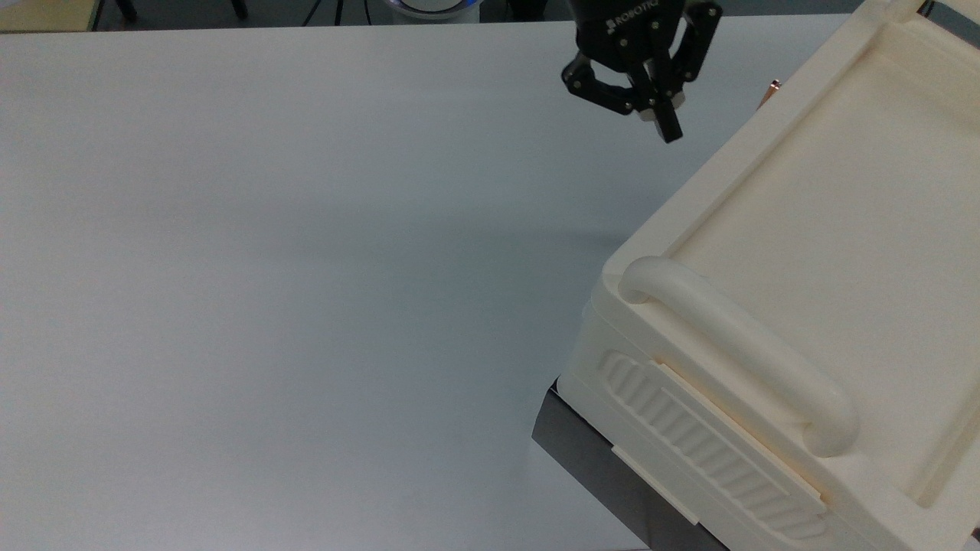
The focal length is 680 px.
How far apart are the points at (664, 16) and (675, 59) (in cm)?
4.9
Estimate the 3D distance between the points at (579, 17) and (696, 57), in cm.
9.9
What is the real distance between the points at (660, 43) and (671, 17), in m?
0.02
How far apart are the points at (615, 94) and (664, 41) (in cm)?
5.2
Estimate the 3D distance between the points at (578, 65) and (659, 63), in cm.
6.1
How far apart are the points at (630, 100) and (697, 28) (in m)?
0.07
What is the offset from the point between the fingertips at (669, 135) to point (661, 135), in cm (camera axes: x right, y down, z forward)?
-0.8, 0.2, -0.8
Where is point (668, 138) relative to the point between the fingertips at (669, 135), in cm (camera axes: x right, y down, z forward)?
-0.4, 0.5, -1.0
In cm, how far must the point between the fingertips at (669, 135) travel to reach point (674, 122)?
1.9
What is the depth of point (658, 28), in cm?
49.7
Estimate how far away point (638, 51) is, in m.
0.51
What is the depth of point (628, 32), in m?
0.50
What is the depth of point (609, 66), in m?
0.52
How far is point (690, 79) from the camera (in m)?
0.53
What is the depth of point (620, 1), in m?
0.47
